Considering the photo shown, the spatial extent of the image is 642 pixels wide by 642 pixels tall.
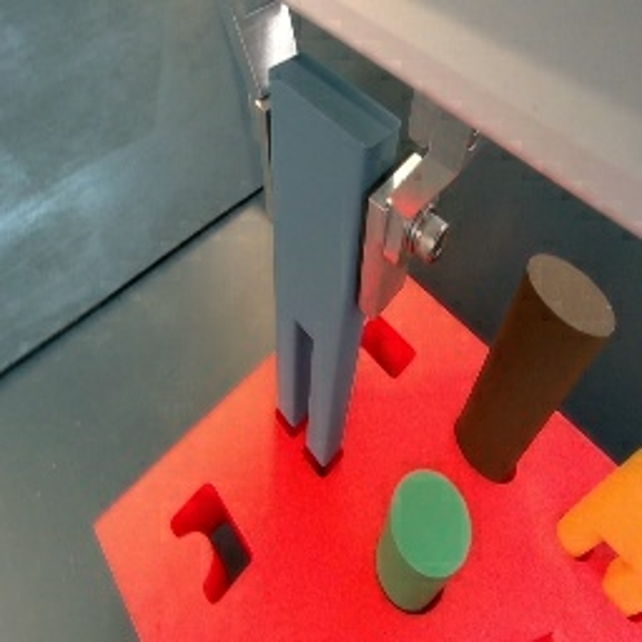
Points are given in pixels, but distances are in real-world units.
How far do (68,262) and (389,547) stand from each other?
0.30 metres

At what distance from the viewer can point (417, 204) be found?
104 millimetres

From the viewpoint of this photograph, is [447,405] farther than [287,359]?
Yes

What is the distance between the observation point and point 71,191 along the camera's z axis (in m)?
0.32

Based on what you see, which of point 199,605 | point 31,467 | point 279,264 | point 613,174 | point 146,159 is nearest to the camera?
point 613,174

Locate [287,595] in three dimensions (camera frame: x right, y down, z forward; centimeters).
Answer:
(-1.3, 10.0, 18.9)

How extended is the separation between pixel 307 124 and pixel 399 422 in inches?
6.23

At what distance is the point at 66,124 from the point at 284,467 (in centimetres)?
28.3

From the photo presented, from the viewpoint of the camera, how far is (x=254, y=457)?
221mm

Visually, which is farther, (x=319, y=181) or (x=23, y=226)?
(x=23, y=226)

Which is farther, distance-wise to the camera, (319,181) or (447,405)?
(447,405)

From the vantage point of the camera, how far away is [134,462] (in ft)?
0.89

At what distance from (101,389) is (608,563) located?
33.0 centimetres

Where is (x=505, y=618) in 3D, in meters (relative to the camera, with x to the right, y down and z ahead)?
(0.091, 0.106, 0.184)

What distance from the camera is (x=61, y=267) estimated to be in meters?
0.32

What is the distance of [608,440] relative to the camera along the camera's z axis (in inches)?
10.30

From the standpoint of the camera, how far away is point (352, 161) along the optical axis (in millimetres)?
105

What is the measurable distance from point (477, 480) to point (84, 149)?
352 mm

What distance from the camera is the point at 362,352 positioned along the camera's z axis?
256 millimetres

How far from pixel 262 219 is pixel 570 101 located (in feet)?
1.13

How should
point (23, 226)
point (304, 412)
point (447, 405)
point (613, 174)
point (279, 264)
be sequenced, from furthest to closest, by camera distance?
1. point (23, 226)
2. point (447, 405)
3. point (304, 412)
4. point (279, 264)
5. point (613, 174)

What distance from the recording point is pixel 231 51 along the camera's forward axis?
39.2cm

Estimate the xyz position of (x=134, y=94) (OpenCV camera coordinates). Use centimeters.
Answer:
(-16.0, -15.2, 34.7)
